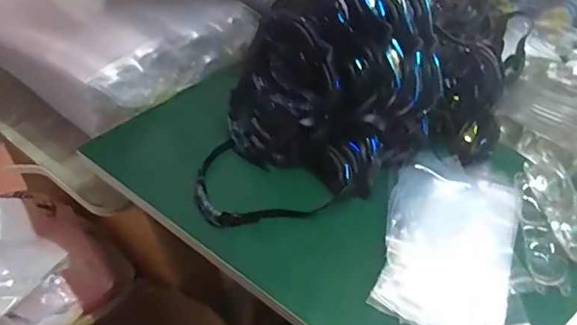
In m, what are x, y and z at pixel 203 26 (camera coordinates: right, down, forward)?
(-0.127, -0.208, 0.788)

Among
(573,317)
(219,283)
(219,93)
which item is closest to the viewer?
(573,317)

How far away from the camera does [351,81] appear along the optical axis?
0.590 metres

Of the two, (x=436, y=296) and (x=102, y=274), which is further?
(x=102, y=274)

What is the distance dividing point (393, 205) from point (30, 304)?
66.5 centimetres

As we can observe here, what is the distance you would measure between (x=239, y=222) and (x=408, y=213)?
19.7 centimetres

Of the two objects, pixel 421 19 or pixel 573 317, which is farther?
pixel 421 19

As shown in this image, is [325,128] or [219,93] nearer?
[325,128]

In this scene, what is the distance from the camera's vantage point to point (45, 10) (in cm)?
75.3

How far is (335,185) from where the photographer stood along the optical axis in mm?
593

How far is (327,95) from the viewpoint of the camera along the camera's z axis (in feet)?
2.013

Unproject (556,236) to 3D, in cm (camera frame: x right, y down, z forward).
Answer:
(31.2, 8.6, 54.1)

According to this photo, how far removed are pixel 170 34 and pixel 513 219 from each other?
1.796ft

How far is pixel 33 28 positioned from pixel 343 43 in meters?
0.469

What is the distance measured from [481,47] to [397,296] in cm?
33.7

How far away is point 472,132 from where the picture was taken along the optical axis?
654mm

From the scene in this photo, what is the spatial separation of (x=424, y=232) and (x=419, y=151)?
14.3 centimetres

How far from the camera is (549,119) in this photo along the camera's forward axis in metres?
0.640

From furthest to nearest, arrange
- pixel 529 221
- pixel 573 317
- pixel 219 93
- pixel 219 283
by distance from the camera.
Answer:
pixel 219 283 > pixel 219 93 > pixel 529 221 > pixel 573 317

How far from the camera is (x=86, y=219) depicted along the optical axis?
38.93 inches

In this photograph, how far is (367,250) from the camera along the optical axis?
0.529 metres

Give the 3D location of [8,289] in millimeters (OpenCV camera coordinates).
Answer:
(-418, 192, 777)

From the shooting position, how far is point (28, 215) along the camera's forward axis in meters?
0.945
